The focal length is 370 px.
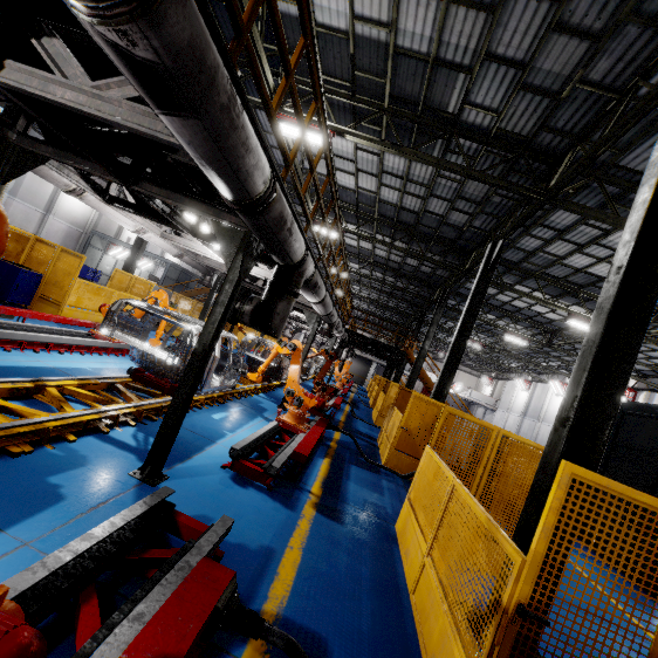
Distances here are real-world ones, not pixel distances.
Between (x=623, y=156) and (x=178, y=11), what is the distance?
1068cm

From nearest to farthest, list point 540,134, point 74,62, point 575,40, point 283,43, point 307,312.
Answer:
point 74,62 → point 283,43 → point 575,40 → point 540,134 → point 307,312

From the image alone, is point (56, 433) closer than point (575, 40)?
Yes

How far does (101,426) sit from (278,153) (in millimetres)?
13338

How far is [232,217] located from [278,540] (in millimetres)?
4144

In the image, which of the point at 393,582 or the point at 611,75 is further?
the point at 611,75

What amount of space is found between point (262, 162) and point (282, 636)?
3.39 meters

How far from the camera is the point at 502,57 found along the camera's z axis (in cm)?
758

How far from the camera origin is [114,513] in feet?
12.4

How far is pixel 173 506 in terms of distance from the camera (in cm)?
385

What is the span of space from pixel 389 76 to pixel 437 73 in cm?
119

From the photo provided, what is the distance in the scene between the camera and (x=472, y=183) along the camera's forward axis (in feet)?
39.8

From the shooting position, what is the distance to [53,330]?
9.04m

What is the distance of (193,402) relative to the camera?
838cm

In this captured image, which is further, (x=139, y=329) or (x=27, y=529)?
(x=139, y=329)

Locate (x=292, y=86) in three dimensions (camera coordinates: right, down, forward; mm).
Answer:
(-416, -2724, 4184)

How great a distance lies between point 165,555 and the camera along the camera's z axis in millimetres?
3238

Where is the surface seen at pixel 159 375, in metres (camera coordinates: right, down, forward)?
(-3.75, 1.03, 8.27)

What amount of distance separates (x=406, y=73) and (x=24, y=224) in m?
31.7

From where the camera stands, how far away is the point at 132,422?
6147mm

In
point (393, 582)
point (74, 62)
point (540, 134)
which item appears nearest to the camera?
point (74, 62)

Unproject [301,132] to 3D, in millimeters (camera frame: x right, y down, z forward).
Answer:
(-373, -2636, 5021)

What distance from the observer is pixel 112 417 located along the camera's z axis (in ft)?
18.9
